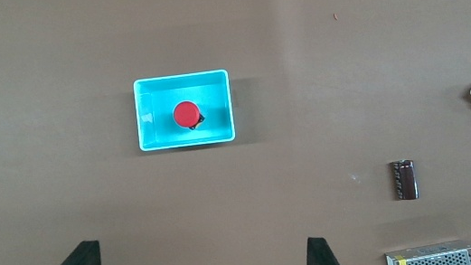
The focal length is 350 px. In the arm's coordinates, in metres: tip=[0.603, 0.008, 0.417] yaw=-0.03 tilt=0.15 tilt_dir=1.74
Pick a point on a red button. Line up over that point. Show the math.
Red button: at (185, 115)
Where the gripper would land: (230, 166)
Gap right in the picture ≈ -0.063 m
Gap up in the picture ≈ 0.084 m
Picture right, in the arm's axes = (cos(yaw), sin(yaw)) = (cos(-0.03), sin(-0.03)) = (1.000, -0.030)
Picture up, in the arm's axes = (-sin(yaw), cos(yaw)) = (0.030, 1.000)
Move = gap right × picture right + gap up × picture up = -0.063 × (1.000, -0.030) + 0.084 × (0.030, 1.000) = (-0.060, 0.086) m
Goal = tip + move = (0.603, 0.008) + (-0.060, 0.086) = (0.543, 0.094) m
Length of the move = √((-0.060)² + 0.086²) = 0.105 m
Already lined up (within 0.02 m)? 0.105 ≥ 0.02, so no
